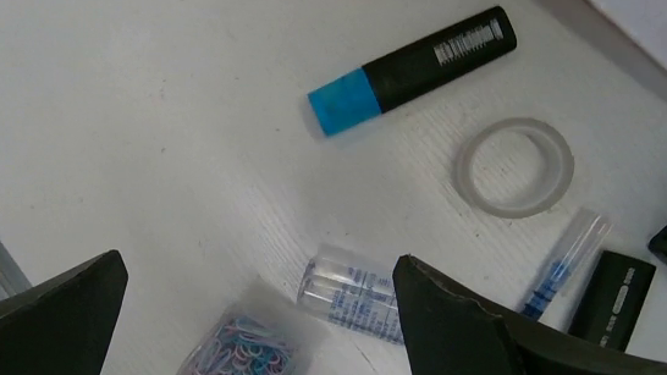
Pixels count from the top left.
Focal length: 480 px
Prompt: If the thin blue pen at x=562, y=263 and the blue highlighter at x=413, y=70 swapped places, which way would the blue highlighter at x=413, y=70 have to move across the image, right or left?
Response: right

Prompt: If this photo were rotated 180 degrees, which side of the thin blue pen at x=562, y=263 would the blue highlighter at x=413, y=70 be on: left or right?
Response: right

Prompt: If the picture loses rows of pixels from its top, does the thin blue pen at x=562, y=263 outlast the blue highlighter at x=413, y=70?
Response: yes

Prompt: If you index the photo as a matrix with rows counted from the top, does the thin blue pen at x=562, y=263 sit in a later row than the blue highlighter at x=413, y=70?
Response: yes

